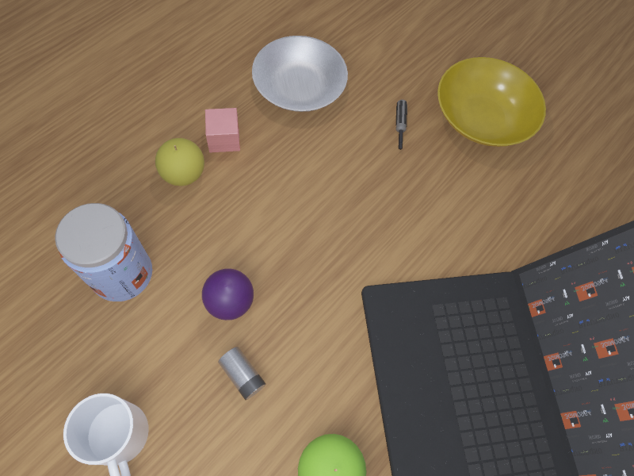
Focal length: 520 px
Measure the block located at (222, 130) to the spot at pixel (78, 236), straight line. [cm] Leave out the unit. -> 27.8
What is the distance between the camera and the bowl located at (299, 73)? [cm] Leave out the unit. -> 90.5
Distance from camera to the ball located at (227, 294): does it exceed 100cm? Write 1 for yes and 0 for no. -> 0
Can you tell if the block located at (222, 130) is more than 60cm away from the camera? Write 1 for yes and 0 for no. -> 1
The spot at pixel (326, 347) is how far from the camera? [cm] Leave out the unit. -> 71.9
I'm checking: the spot at pixel (174, 148) further than 100cm from the camera? Write 1 for yes and 0 for no. -> 0
Estimate the distance that separates the ball located at (227, 294) and the bowl located at (299, 73). [cm] Leave out the unit. -> 43.5
the spot at pixel (576, 234) vs the spot at pixel (464, 420), which is further away -> spot at pixel (576, 234)
